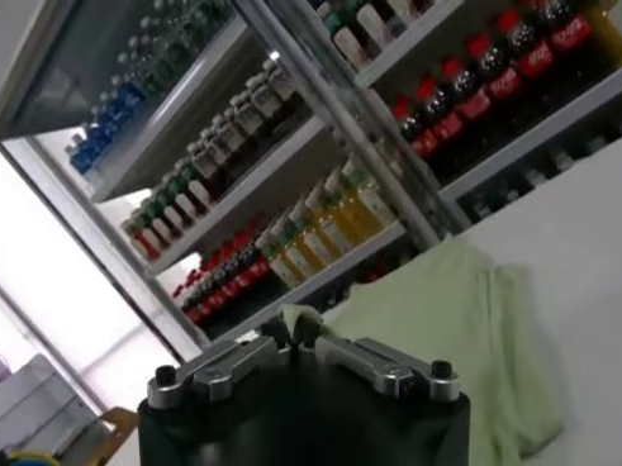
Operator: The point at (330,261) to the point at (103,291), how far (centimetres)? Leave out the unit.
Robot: 192.0
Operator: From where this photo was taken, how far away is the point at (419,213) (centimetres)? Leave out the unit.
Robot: 102.3
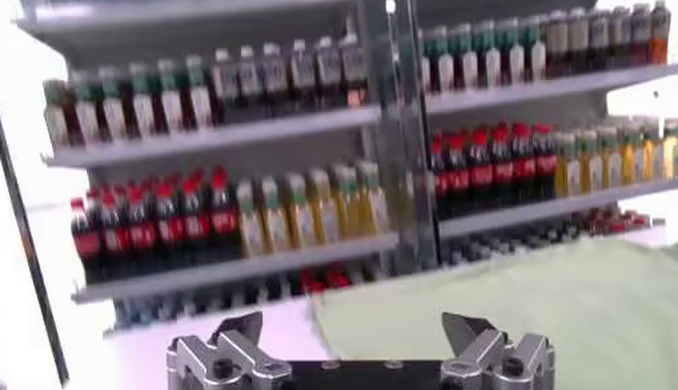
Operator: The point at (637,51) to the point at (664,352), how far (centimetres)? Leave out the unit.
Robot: 91.7
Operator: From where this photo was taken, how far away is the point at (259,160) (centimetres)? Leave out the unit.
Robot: 103.3
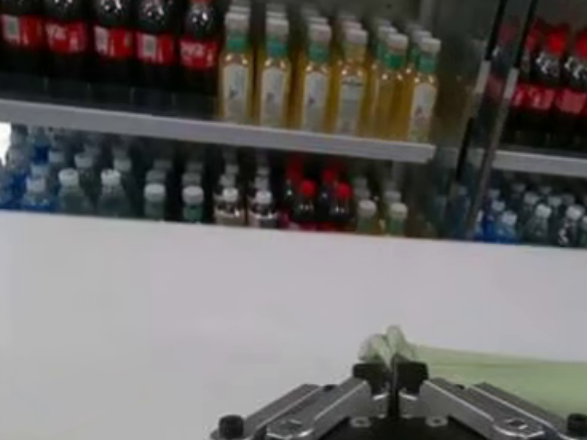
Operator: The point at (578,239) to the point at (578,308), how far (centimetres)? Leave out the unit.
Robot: 84.6
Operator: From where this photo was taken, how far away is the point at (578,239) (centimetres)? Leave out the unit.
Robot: 119.8
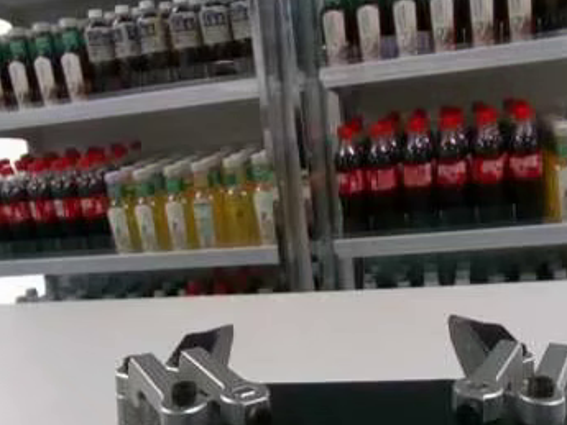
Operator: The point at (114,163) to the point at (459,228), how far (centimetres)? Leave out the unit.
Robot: 85.9
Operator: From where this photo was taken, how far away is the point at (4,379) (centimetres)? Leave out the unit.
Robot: 52.4
